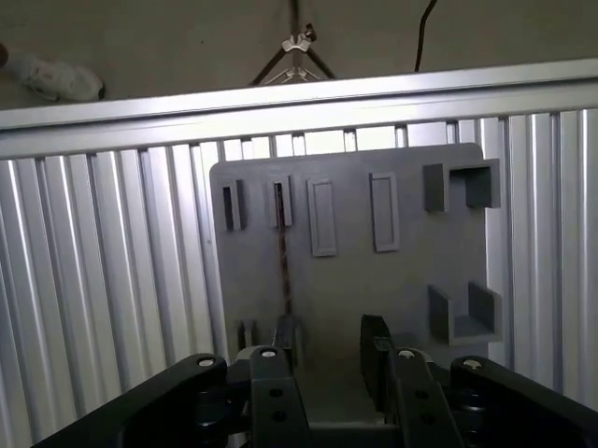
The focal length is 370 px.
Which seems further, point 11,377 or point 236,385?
point 11,377

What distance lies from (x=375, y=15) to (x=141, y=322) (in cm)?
103.8

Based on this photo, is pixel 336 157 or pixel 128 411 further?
pixel 336 157

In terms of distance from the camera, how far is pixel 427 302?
288mm

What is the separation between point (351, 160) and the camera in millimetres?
275

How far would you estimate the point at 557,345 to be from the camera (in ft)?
0.982

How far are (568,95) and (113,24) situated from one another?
1130 millimetres

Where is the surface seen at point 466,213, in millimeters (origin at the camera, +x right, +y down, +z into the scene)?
(128, -11, 282)

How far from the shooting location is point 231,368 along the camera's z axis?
113mm

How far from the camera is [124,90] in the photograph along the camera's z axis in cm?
104.0

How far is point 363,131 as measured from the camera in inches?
11.06

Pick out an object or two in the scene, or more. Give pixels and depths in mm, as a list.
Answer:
- grey holder (402, 280): 286 mm
- slatted table (93, 308): 293 mm

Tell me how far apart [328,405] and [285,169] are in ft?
0.631

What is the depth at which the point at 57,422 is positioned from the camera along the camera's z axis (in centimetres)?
30.2

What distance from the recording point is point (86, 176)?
11.12 inches

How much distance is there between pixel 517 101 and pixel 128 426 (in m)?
0.319

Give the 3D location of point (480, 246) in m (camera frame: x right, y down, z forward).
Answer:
(0.141, 0.015, 0.285)

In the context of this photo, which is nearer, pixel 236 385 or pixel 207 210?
pixel 236 385
